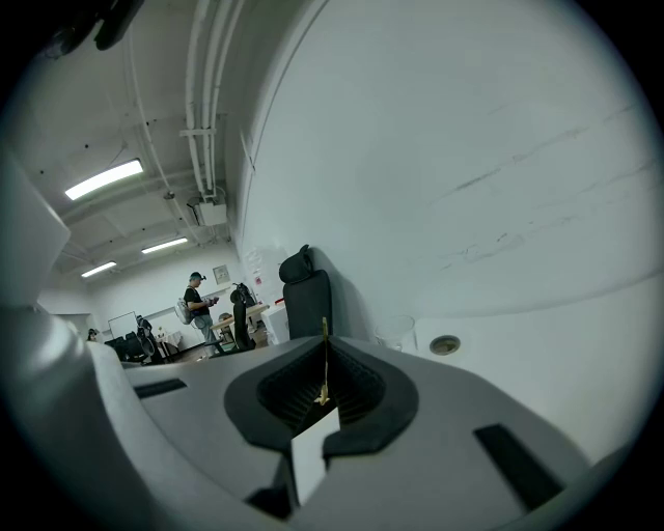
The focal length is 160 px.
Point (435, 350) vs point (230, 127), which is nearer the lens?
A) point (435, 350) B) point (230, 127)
A)
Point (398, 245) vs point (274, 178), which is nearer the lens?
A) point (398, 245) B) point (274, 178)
A)
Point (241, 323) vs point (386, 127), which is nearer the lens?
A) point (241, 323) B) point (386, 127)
B)
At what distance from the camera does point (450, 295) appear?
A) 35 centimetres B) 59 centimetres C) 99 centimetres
A)
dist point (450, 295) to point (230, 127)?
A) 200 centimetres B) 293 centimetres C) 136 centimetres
B)
